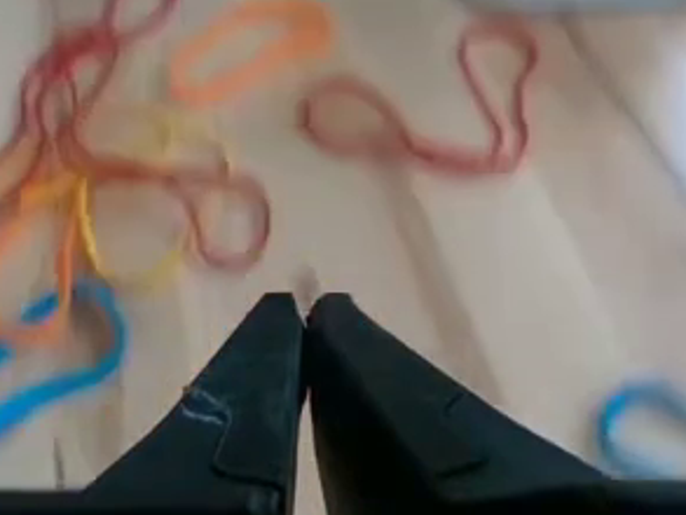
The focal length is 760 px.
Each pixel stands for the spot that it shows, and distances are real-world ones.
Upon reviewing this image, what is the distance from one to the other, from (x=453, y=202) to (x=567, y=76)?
0.270 feet

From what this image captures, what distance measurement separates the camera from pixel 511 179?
28.1 cm

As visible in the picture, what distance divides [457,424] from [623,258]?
213mm

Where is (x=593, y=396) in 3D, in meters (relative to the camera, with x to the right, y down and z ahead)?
(0.072, 0.040, 0.239)

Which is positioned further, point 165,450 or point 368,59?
point 368,59

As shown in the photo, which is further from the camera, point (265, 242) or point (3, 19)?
point (3, 19)

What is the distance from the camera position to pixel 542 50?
0.319m

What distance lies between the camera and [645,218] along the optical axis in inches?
10.92

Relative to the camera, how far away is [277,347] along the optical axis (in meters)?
0.086

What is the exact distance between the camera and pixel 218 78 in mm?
296

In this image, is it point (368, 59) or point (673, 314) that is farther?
point (368, 59)

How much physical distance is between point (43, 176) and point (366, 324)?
7.99 inches

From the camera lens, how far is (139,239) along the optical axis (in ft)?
0.830

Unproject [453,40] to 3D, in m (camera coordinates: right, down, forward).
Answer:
(0.044, -0.090, 0.318)

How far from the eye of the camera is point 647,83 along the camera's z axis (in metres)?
0.313

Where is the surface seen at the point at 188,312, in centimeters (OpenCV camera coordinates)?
(-5.0, 1.7, 24.1)

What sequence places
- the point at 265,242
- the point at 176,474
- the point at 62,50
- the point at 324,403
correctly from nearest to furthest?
the point at 176,474 < the point at 324,403 < the point at 265,242 < the point at 62,50

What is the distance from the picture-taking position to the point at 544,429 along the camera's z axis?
23.2 centimetres

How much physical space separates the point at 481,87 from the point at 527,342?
10.9cm

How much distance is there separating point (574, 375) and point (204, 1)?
0.689 feet

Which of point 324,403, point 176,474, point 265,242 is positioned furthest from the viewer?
point 265,242

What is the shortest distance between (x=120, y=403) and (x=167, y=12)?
17.5 centimetres

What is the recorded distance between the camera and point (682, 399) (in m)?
0.242
